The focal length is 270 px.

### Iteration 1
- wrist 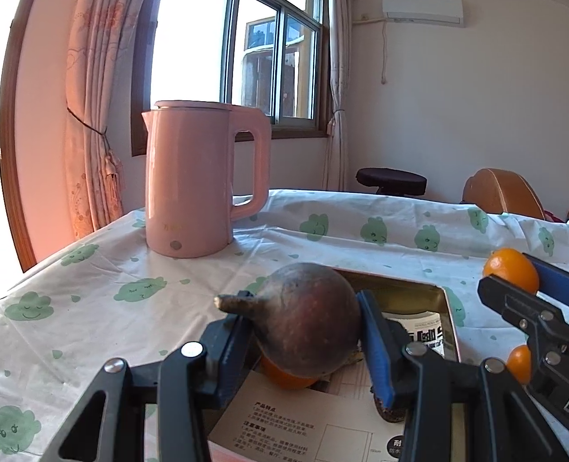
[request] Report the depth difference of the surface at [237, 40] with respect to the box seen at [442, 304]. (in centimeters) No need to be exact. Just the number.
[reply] 106

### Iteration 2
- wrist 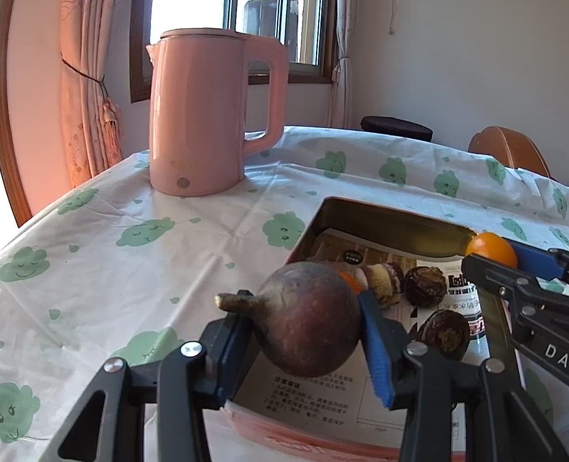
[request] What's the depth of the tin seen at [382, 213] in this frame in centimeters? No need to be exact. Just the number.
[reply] 23
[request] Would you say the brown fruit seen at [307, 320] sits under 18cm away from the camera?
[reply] yes
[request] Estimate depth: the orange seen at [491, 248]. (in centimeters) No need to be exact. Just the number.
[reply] 13
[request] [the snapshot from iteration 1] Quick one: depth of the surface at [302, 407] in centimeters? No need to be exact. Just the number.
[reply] 16
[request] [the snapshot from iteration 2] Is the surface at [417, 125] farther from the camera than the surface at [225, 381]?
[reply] yes
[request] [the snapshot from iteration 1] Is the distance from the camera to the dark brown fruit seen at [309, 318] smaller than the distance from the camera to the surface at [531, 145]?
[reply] yes
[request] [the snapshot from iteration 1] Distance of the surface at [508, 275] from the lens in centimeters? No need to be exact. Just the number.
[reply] 11
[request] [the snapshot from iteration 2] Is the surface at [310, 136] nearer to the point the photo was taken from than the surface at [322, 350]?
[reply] no
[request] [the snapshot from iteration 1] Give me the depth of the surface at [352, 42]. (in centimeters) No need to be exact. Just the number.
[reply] 216
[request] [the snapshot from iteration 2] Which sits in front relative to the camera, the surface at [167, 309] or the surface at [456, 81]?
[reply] surface at [167, 309]
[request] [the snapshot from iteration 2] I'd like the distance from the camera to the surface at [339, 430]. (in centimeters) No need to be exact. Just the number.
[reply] 11
